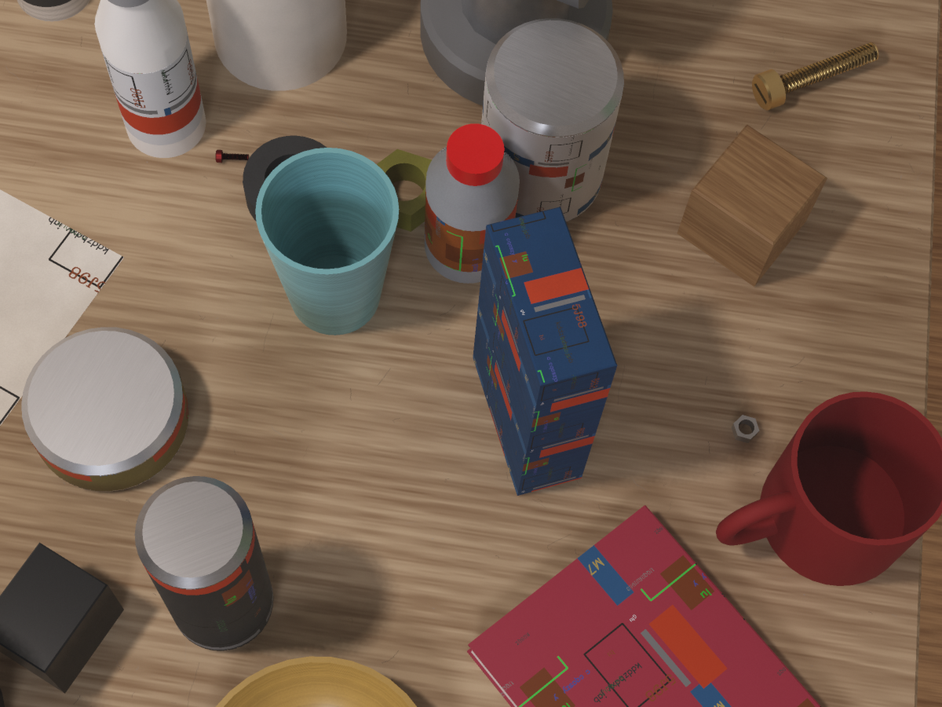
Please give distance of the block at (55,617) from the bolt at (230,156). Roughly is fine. 298mm
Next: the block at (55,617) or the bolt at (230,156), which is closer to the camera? the block
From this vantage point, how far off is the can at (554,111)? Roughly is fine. 842mm
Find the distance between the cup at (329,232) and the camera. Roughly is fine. 901mm
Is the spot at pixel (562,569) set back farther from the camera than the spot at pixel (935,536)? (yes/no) no
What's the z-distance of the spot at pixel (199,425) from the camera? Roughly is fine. 883mm
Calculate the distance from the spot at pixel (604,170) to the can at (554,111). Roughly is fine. 89mm
